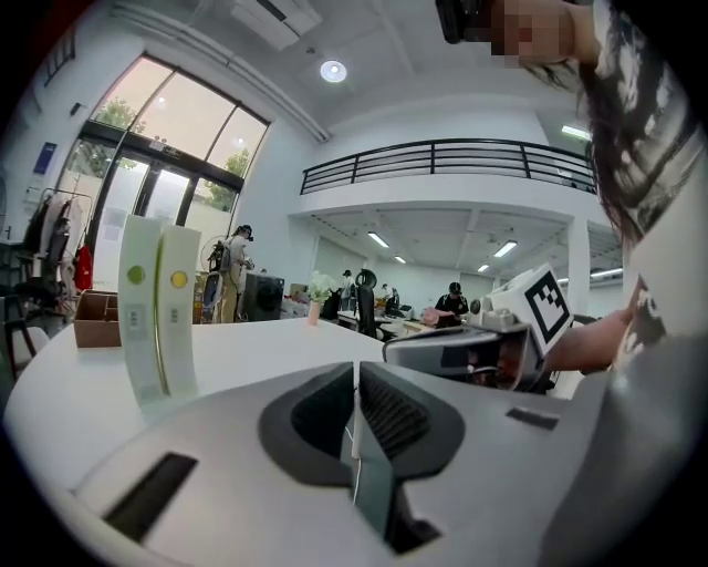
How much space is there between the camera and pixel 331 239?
501.9 cm

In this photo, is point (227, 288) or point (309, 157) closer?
point (227, 288)

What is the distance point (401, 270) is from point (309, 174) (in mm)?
4454

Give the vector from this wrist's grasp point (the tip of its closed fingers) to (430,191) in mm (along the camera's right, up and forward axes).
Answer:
(1099, 1346, 2009)

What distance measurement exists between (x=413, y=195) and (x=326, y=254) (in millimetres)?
3292

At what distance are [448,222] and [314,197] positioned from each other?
9.278ft

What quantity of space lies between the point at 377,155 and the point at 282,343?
355.0 centimetres

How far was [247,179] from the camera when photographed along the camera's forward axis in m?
2.733

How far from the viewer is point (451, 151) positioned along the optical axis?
6.827 ft

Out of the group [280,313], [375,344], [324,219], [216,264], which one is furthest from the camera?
[324,219]

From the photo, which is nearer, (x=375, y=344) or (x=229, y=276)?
(x=375, y=344)

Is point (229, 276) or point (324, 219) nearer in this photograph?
point (229, 276)

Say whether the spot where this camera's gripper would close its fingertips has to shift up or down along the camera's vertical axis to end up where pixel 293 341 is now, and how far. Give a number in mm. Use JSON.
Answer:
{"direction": "down", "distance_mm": 188}

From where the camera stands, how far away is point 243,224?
282.6 cm

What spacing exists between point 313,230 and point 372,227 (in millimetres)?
1599

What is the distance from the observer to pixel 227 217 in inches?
107.78

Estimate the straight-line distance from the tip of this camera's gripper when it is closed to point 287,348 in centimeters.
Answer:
52.3

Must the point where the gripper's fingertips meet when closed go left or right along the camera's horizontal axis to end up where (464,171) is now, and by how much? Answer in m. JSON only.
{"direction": "right", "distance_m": 1.680}

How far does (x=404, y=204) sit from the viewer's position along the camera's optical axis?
2419 millimetres

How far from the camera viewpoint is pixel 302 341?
62.6 centimetres

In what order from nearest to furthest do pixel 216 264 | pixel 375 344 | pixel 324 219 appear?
pixel 375 344 → pixel 216 264 → pixel 324 219

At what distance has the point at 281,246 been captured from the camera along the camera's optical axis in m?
3.633

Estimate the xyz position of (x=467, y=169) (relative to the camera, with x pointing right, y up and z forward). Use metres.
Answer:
(1.735, 1.695, 1.985)

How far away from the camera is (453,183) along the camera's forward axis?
1.958m

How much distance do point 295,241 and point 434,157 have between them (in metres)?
3.444

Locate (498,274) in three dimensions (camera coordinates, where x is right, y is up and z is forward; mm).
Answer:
(4991, 208, 4710)

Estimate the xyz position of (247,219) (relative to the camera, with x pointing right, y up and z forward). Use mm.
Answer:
(-2131, 1200, 2867)
